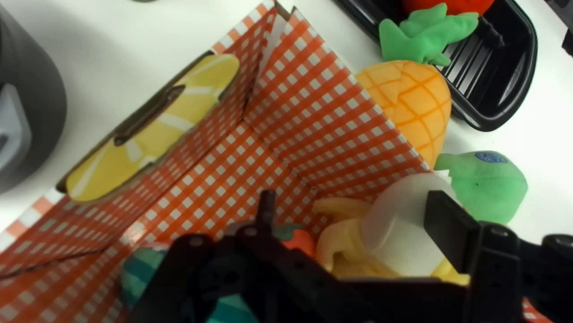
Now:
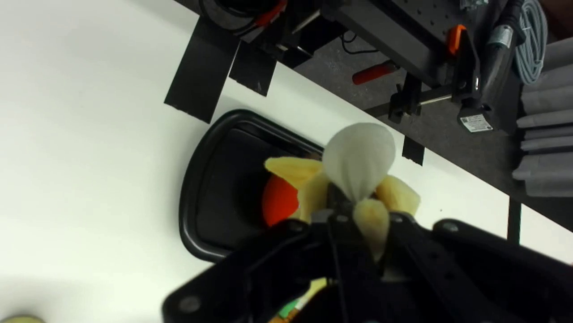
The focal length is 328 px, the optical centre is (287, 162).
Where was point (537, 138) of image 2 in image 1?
out of view
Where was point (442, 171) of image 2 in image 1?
out of view
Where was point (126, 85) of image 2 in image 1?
out of view
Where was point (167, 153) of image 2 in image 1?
out of view
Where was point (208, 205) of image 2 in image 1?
out of view
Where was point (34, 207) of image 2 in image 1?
out of view
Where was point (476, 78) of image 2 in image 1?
out of view
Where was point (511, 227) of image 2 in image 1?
out of view
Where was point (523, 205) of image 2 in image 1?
out of view
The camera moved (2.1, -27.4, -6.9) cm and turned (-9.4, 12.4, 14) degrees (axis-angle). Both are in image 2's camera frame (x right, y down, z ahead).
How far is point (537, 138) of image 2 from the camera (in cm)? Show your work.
Same point in image 1: out of view, so can't triangulate
Depth by eye ≈ 208.3 cm
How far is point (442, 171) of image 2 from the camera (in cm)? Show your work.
Same point in image 1: out of view, so can't triangulate
Depth by eye ≈ 54.4 cm
